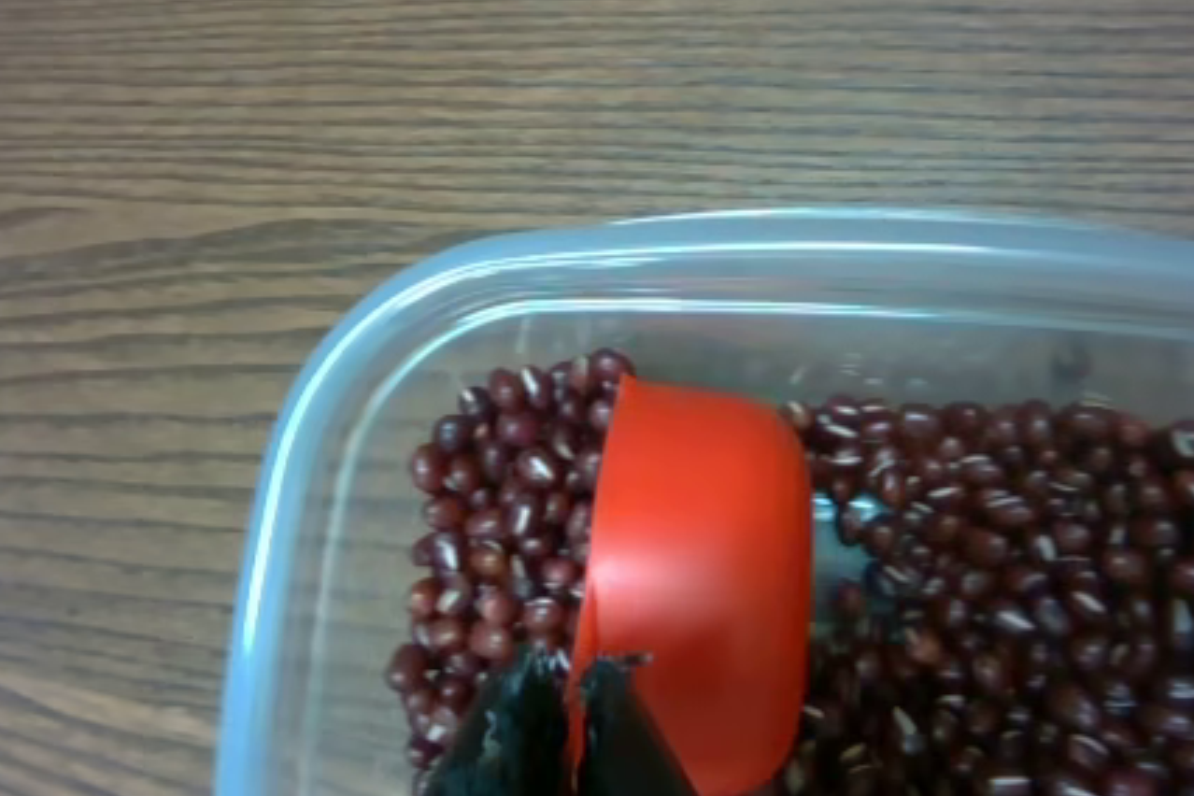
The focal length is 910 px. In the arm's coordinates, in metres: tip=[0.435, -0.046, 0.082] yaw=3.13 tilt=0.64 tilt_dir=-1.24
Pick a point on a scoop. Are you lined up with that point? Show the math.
Scoop: at (693, 609)
Spot straight below the gripper: (695, 634)
Gap right in the picture ~ 0.008 m
Gap up in the picture ~ 0.009 m
Picture right, in the arm's axes = (cos(yaw), sin(yaw)) = (cos(3.13), sin(3.13)) = (-1.000, 0.012)
Picture up, in the arm's axes = (-sin(yaw), cos(yaw)) = (-0.012, -1.000)
Move = gap right * picture right + gap up * picture up = 0.008 * (-1.000, 0.012) + 0.009 * (-0.012, -1.000) = (-0.008, -0.009) m
Goal = tip + move = (0.435, -0.046) + (-0.008, -0.009) = (0.427, -0.055) m
Length of the move = sqrt((-0.008)**2 + (-0.009)**2) = 0.012 m
Lined up (within 0.02 m)? 0.012 < 0.02, so yes
